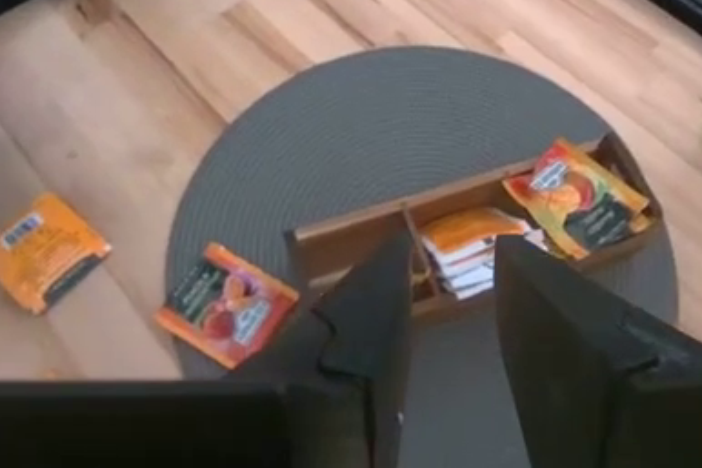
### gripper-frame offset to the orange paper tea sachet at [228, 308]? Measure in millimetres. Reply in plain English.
The hand-frame displacement from the fingertips to the orange paper tea sachet at [228, 308] is 132 mm left, 183 mm down and 247 mm forward.

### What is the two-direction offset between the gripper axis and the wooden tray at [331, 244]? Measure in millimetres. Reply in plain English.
The alignment correction needed for the wooden tray at [331, 244] in the gripper frame is 59 mm left and 138 mm down.

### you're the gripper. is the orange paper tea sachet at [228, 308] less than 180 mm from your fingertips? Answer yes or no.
No

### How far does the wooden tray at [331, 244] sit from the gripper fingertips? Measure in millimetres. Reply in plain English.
Distance from the claw tips to the wooden tray at [331, 244] is estimated at 296 mm.

